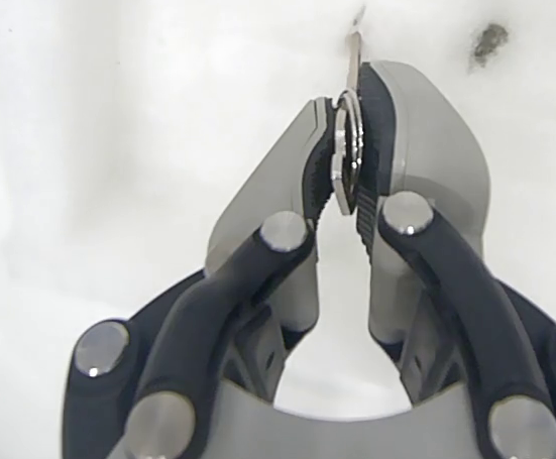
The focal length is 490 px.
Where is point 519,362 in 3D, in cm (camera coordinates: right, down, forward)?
(3.2, 1.8, 6.5)

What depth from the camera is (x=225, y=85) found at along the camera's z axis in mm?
169

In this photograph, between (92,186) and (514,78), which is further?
(92,186)

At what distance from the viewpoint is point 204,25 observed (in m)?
0.16

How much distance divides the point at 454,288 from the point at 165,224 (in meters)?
0.17

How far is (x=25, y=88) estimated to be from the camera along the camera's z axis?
20.6 centimetres

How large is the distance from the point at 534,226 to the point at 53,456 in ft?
0.97

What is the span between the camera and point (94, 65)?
0.19 metres

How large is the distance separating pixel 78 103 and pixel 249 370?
15.8 cm

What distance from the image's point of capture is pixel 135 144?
20.4cm

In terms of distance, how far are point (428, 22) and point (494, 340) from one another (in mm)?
106

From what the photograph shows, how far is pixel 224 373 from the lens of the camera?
77 mm

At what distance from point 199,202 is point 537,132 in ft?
0.45

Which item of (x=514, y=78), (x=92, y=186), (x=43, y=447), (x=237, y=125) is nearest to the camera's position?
(x=514, y=78)

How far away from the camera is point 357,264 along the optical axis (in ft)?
0.69

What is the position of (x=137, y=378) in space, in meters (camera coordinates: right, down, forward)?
(-0.020, 0.021, 0.082)

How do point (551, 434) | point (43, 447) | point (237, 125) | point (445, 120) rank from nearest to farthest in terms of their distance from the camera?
point (551, 434) → point (445, 120) → point (237, 125) → point (43, 447)

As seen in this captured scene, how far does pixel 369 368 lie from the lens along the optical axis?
24.0 centimetres

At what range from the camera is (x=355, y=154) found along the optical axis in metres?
0.11

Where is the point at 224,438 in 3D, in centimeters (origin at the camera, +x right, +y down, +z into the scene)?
(-0.6, 2.5, 6.9)

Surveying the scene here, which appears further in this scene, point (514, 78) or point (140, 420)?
point (514, 78)

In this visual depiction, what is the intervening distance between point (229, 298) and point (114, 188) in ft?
0.51

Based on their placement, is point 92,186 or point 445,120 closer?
point 445,120
